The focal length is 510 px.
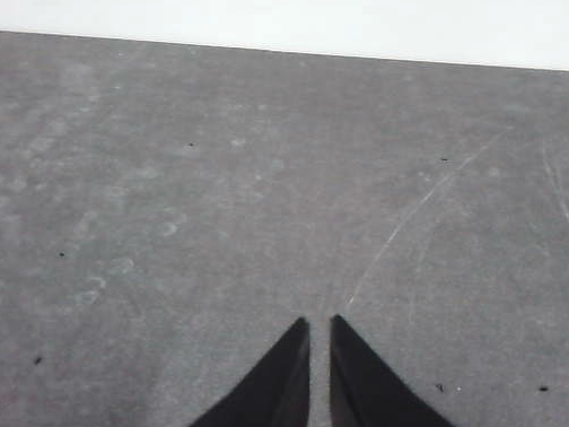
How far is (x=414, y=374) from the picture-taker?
0.845 feet

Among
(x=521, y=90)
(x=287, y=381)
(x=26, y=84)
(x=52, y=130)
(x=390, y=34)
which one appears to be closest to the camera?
(x=287, y=381)

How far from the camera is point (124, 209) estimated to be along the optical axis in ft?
1.207

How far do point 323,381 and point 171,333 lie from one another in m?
0.084

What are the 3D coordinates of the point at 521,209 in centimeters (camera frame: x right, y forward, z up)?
(18.7, 39.2, 0.3)

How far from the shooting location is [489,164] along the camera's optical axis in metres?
0.455

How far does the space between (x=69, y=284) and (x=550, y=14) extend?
655mm

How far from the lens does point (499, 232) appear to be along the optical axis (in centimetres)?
36.6

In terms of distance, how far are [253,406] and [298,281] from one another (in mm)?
231

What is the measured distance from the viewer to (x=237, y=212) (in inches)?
14.65

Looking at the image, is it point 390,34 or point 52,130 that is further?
point 390,34

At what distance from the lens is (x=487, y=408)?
24.2 cm

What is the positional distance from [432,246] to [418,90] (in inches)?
12.23

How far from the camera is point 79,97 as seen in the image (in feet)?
1.734

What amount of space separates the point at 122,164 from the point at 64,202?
0.063 metres

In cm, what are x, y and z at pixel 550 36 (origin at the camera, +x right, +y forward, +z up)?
(35.5, 66.3, 23.7)

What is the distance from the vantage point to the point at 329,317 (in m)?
0.288

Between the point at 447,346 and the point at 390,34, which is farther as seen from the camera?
the point at 390,34

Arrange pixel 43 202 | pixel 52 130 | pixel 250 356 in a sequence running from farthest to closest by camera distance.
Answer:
pixel 52 130 > pixel 43 202 > pixel 250 356

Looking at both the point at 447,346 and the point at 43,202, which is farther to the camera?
the point at 43,202

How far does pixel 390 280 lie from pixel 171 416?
5.96 inches

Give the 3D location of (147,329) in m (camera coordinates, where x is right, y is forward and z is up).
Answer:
(-0.073, 0.277, -0.062)

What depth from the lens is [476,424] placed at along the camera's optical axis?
0.772 feet
